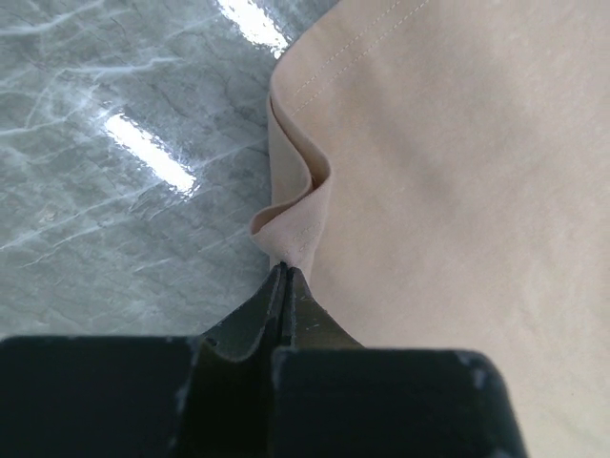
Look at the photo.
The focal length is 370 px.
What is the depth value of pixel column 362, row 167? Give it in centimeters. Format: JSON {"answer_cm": 17.7}
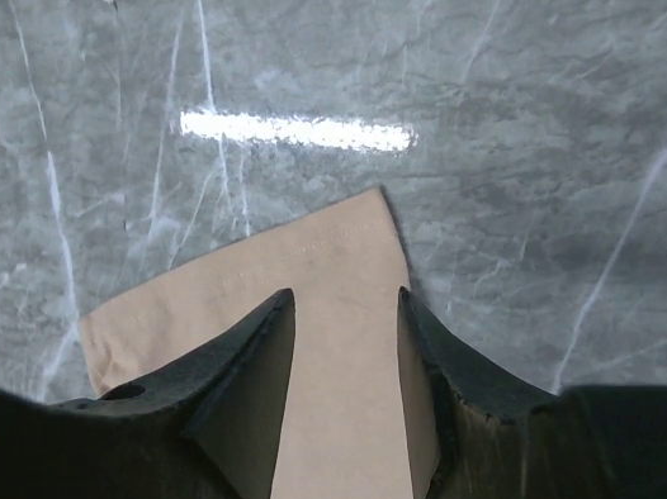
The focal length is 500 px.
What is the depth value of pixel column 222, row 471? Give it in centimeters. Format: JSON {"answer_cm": 7.7}
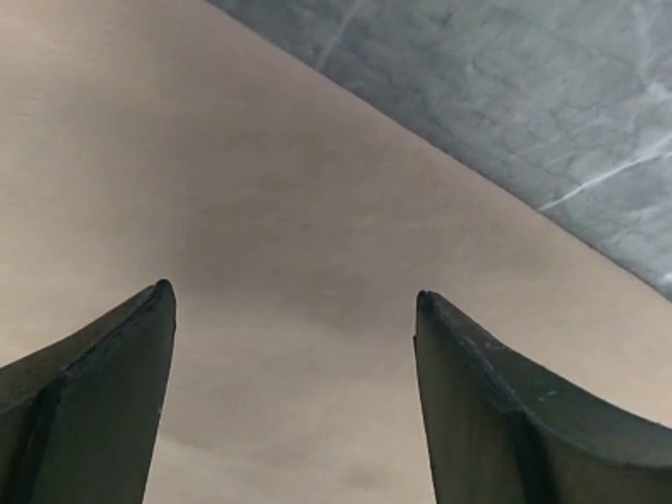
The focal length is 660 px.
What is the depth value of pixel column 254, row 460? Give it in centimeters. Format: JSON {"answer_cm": 21.2}
